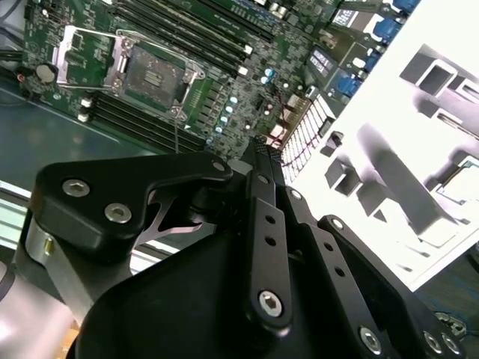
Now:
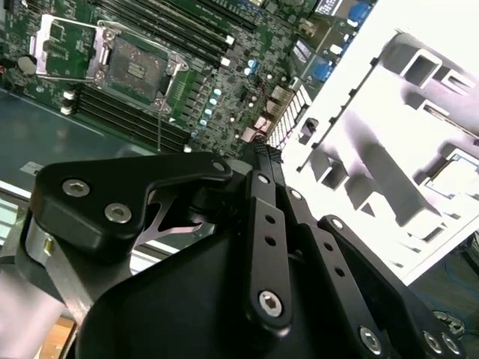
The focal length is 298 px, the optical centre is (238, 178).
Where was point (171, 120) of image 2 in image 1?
[186, 127]
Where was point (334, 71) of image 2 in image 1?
[361, 86]
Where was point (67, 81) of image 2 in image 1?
[85, 89]
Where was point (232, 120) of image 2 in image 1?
[247, 127]
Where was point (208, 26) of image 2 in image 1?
[226, 36]
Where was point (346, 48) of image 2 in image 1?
[373, 64]
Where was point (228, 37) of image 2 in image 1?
[246, 46]
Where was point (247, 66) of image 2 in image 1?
[264, 74]
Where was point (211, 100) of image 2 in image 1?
[227, 108]
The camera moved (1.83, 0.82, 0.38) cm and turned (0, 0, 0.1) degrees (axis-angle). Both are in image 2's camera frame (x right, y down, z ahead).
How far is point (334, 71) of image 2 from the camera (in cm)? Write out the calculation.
In image 1: (361, 86)
Lens distortion: small
Without the rotation = (361, 86) rotated by (0, 0, -0.1) degrees = (361, 86)
Disparity in x = 361 - 334 = 27 px
Pixels from centre = 361 - 238 = 123 px
Depth = (focal length × move right - pixels from centre × move ahead) / disparity = (298 × 1.83 - 123 × 0.38) / 27 = (545.34 - 46.74) / 27 = 498.6 / 27 = 18.5 cm
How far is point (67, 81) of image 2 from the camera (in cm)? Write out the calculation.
In image 1: (85, 89)
Lens distortion: small
Without the rotation = (85, 89) rotated by (0, 0, -0.1) degrees = (85, 89)
Disparity in x = 85 - 67 = 18 px
Pixels from centre = 85 - 238 = -153 px
Depth = (focal length × move right - pixels from centre × move ahead) / disparity = (298 × 1.83 - (-153) × 0.38) / 18 = (545.34 - (-58.14)) / 18 = 603.48 / 18 = 33.5 cm
